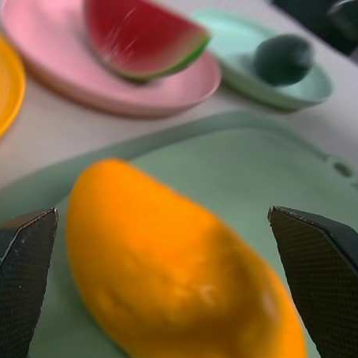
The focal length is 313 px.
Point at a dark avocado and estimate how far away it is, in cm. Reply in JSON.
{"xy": [285, 60], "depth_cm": 33.3}
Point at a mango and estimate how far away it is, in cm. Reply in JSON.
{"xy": [177, 275], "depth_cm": 9.5}
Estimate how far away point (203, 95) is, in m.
0.272
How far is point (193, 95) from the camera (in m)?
0.285
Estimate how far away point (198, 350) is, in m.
0.091
